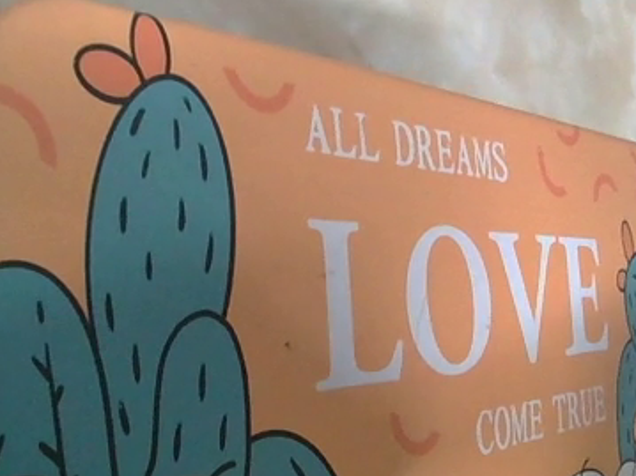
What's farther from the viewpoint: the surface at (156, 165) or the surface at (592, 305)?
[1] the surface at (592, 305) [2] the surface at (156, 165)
1
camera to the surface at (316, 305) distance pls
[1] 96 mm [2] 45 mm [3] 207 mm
1
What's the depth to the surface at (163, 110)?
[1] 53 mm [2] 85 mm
2
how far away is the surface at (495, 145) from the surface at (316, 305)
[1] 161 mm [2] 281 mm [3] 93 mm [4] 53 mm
4
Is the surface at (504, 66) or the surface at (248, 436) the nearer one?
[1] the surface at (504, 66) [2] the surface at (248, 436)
2
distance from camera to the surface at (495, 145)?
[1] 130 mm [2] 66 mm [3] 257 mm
1
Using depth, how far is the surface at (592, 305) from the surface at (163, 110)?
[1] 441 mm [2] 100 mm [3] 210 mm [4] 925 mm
2
